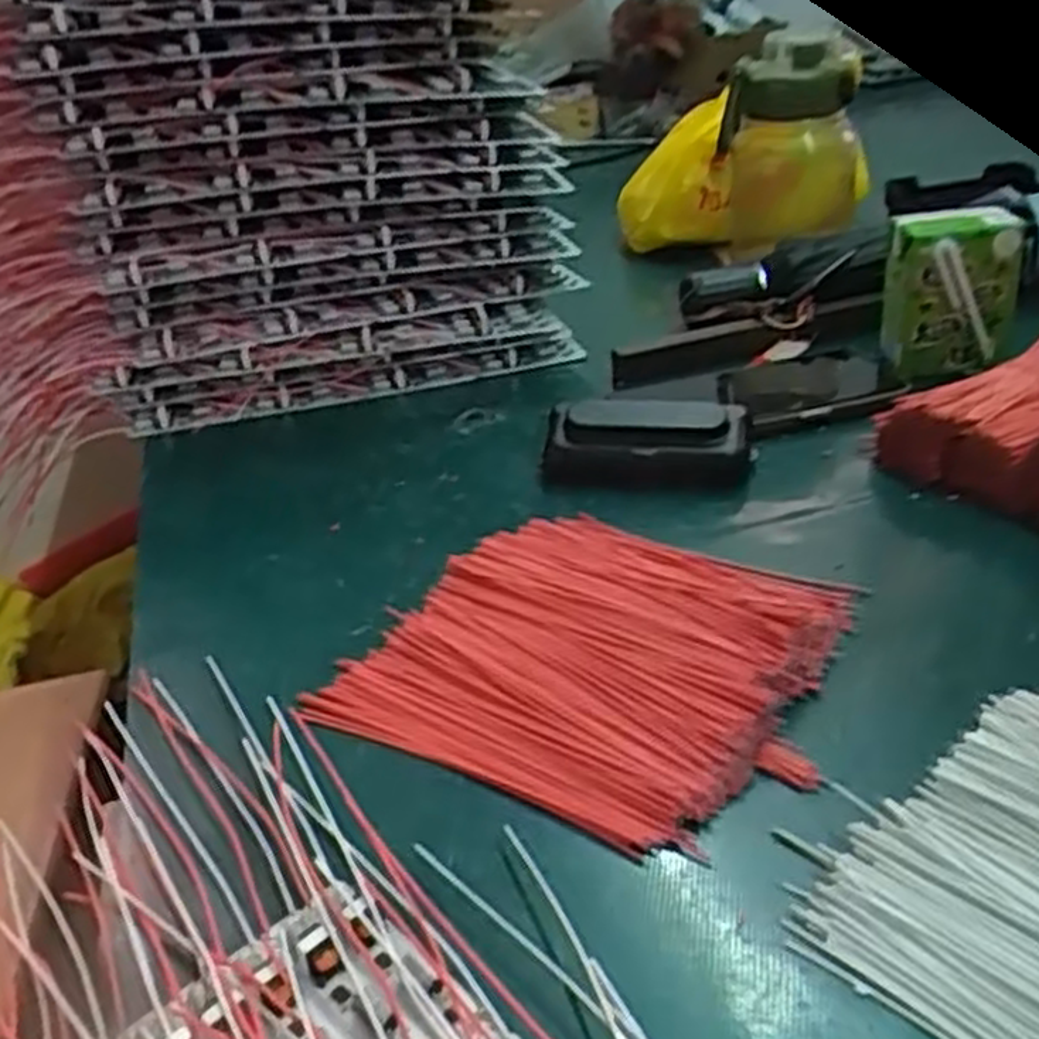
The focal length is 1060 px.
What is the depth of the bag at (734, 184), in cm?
82.7
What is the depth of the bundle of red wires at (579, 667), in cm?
41.2
